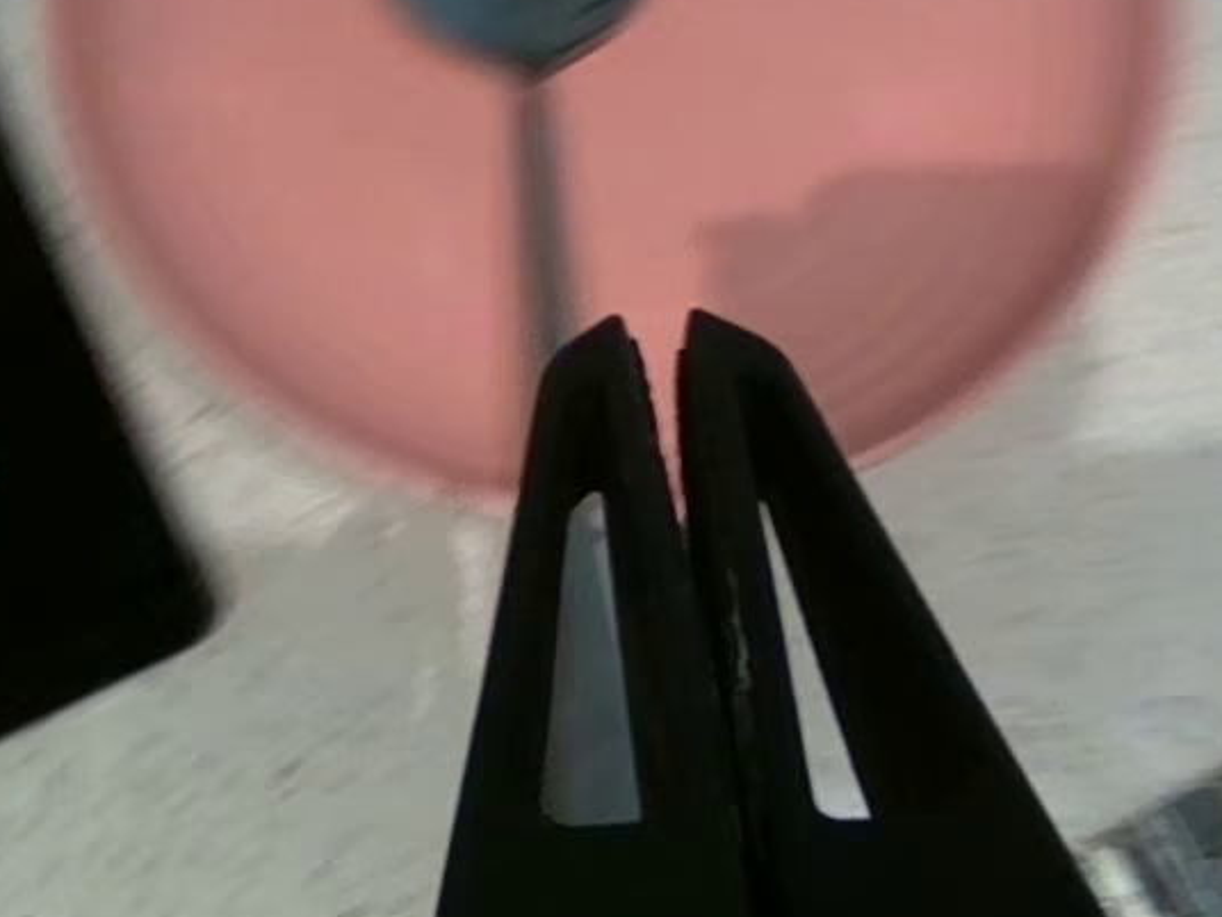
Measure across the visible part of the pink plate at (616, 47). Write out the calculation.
Real span ≈ 19.6 cm
Endpoints: (51, 47), (1163, 47)
Apparent span = 1163 - 51 = 1112 px
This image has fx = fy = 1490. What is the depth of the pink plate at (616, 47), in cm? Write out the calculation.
Distance from the camera = focal length · real span / apparent span = 1490 · 19.6 / 1112 = 26.3 cm
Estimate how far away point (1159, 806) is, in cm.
25.0
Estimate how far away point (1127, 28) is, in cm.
26.2
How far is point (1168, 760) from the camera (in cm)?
25.1
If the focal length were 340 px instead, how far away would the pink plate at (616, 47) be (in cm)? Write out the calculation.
Distance from the camera = focal length · real span / apparent span = 340 · 19.6 / 1112 = 6.0 cm
